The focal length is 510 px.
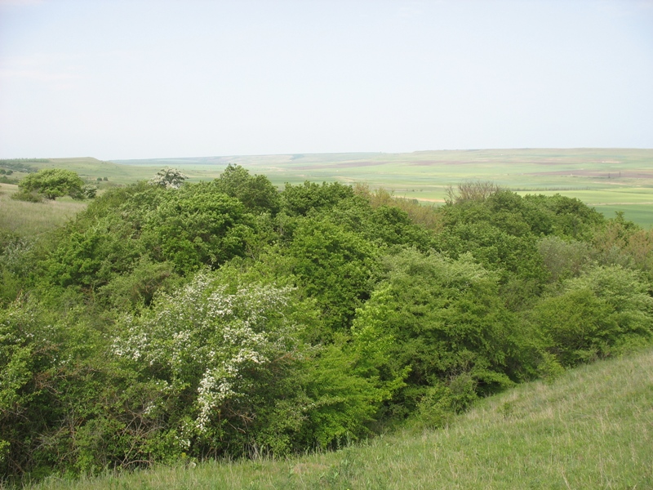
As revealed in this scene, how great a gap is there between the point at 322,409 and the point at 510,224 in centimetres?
3791

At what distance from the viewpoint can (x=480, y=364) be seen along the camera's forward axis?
25.0m

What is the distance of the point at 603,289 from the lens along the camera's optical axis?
3253cm

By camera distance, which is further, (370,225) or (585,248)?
(585,248)

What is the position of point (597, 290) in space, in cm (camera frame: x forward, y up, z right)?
(3288, -293, 1756)

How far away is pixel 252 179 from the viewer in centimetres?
4025

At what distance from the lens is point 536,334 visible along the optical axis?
28.4 m

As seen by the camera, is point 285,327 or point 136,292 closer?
point 285,327

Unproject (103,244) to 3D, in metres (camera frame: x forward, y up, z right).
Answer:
(31.27, 0.03, -13.74)

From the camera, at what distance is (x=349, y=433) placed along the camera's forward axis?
17516 mm

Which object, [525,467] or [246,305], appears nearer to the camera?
[525,467]

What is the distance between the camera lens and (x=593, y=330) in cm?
2869

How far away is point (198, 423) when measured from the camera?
1372 cm

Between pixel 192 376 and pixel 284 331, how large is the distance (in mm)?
3478

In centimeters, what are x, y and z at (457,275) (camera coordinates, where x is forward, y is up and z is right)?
(2877, -173, 742)

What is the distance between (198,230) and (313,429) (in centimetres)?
1671

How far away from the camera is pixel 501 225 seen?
5072 cm

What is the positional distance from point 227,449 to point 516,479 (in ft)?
29.2

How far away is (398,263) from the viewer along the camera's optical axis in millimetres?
30375

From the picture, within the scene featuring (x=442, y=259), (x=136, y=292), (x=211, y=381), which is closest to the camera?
(x=211, y=381)

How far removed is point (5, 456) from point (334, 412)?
1005 centimetres

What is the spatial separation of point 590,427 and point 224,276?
15.2 meters

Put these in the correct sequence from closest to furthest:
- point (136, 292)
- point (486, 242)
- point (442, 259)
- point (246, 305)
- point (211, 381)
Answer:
point (211, 381)
point (246, 305)
point (136, 292)
point (442, 259)
point (486, 242)
